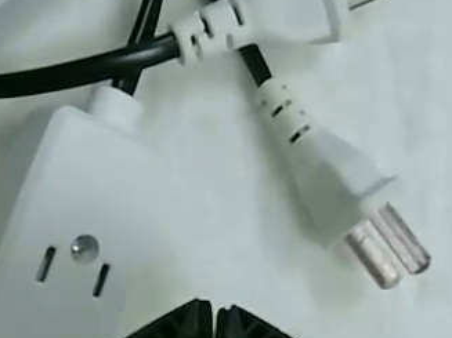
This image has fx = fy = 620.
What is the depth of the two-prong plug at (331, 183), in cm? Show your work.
Real size: about 1.7 cm
Edge pixels: (300, 198), (373, 164)
Apparent size = sqrt((373 - 300)^2 + (198 - 164)^2) = 81 px
Depth = focal length * real size / apparent size = 620 * 1.7 / 81 = 13.0 cm
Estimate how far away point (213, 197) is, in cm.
14.2
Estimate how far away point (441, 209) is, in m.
0.149
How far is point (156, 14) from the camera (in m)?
0.129
